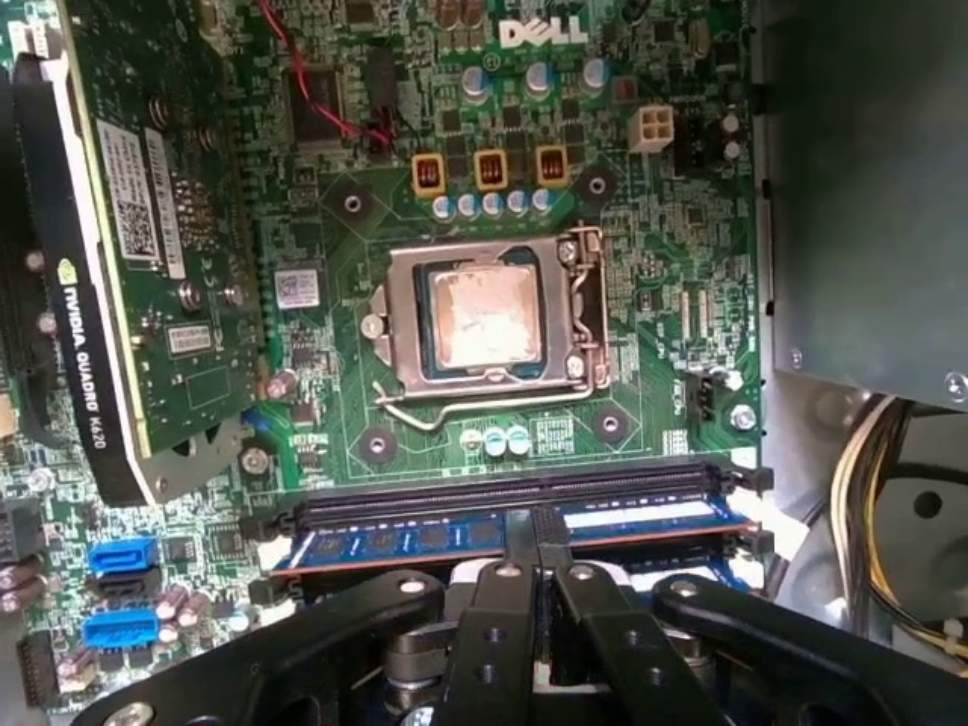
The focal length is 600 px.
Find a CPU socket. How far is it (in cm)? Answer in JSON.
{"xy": [480, 324], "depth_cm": 18.2}
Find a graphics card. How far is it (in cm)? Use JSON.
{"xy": [135, 257], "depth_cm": 11.7}
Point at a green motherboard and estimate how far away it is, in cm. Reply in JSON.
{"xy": [637, 229], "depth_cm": 18.5}
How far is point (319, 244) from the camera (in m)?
0.182
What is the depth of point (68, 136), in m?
0.108
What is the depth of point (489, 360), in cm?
18.4
